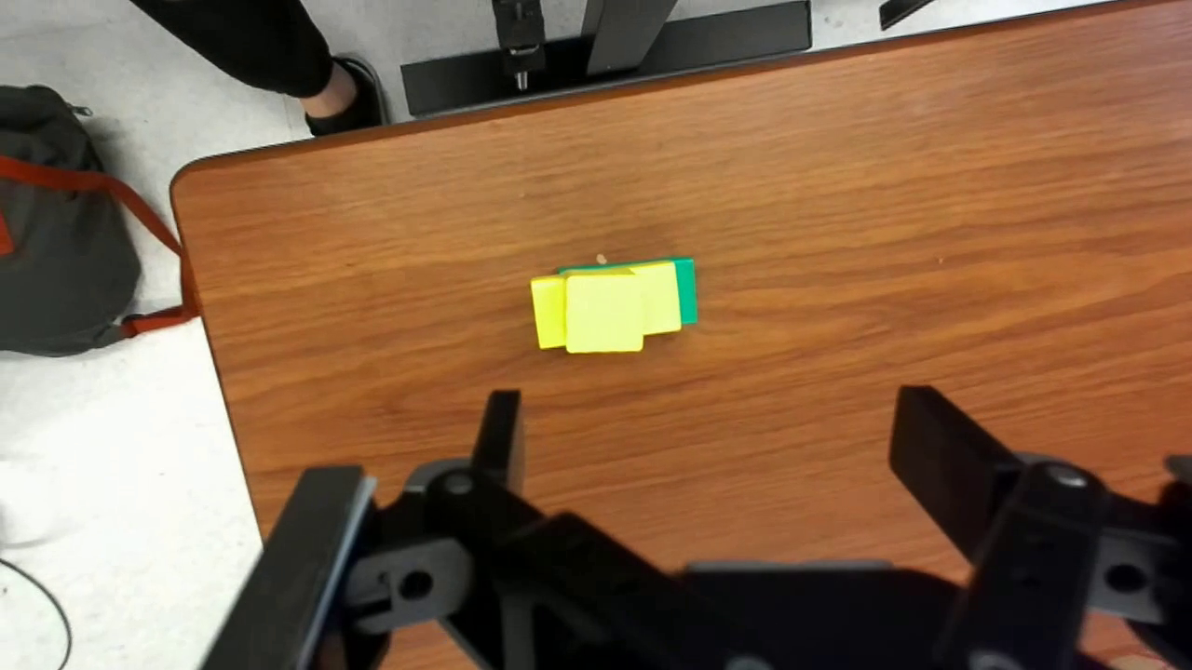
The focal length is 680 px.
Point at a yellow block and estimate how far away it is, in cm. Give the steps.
Pixel: (606, 313)
Endpoints: (603, 270), (605, 350)
Size in the image = sqrt((605 - 603)^2 + (350 - 270)^2) = 80 px
Physical size ≈ 3.4 cm
Distance from the camera = focal length * physical size / size in the image = 680 * 3.4 / 80 = 28.9 cm
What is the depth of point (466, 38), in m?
1.011
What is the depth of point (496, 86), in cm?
98.8
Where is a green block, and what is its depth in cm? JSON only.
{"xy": [684, 266], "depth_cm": 30.5}
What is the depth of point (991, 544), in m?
0.093
